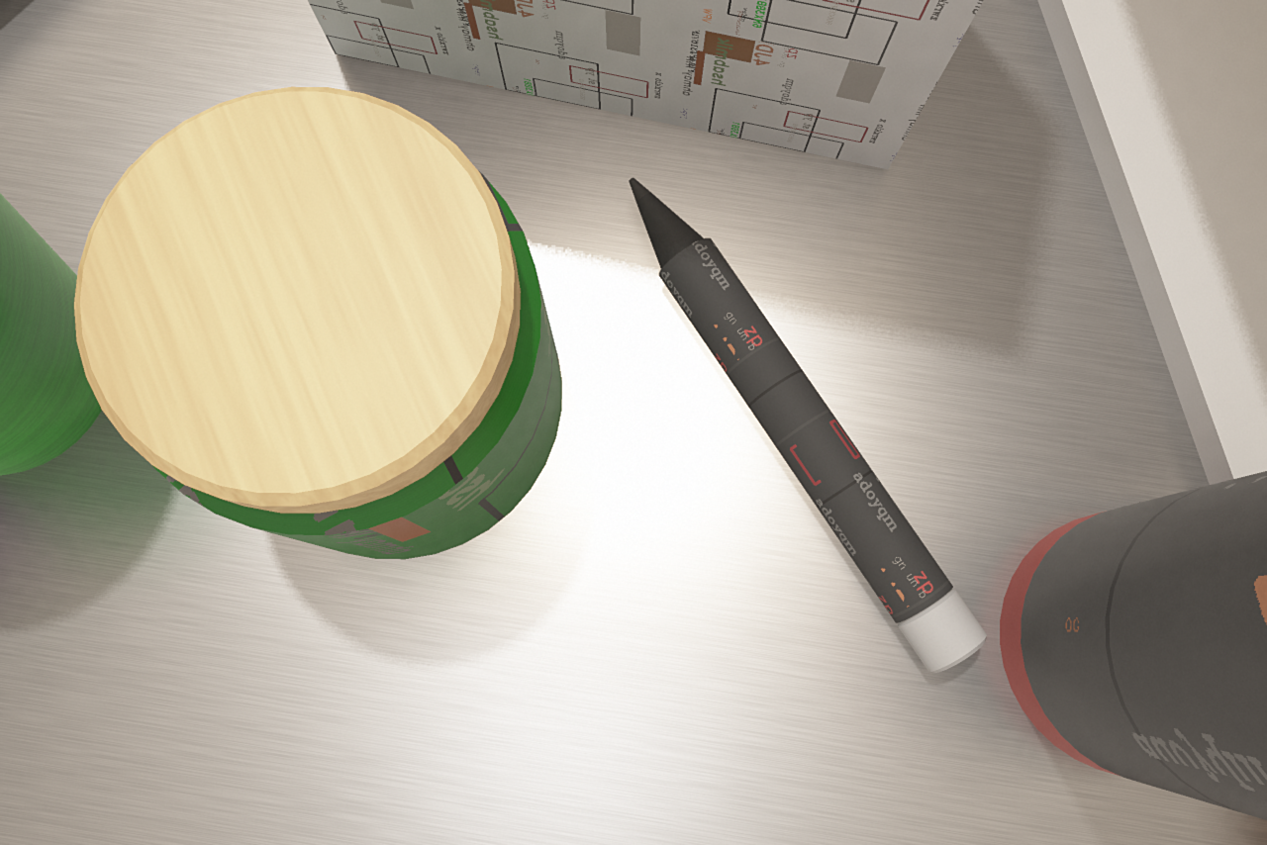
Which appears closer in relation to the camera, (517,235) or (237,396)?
(237,396)

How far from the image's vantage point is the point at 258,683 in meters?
0.27

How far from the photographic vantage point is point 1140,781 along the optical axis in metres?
0.24

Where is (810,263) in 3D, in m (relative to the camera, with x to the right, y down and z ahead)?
(0.048, -0.043, 0.288)

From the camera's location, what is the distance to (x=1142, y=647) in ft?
0.64

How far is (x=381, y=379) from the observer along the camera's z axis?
0.18 meters

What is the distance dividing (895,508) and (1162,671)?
0.08 meters

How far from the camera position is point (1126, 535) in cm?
21.8

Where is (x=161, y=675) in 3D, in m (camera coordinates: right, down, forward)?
(-0.118, 0.063, 0.266)

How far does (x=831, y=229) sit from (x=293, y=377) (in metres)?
0.16

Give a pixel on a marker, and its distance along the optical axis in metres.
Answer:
(812, 440), 0.262 metres

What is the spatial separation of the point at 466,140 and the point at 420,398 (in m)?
0.13

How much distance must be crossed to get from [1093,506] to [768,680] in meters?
0.10

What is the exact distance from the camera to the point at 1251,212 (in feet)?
0.92

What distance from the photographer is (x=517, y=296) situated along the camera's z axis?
0.638 feet

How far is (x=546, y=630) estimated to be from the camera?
26.9 cm

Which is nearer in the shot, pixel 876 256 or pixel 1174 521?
pixel 1174 521

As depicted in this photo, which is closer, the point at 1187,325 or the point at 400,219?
the point at 400,219
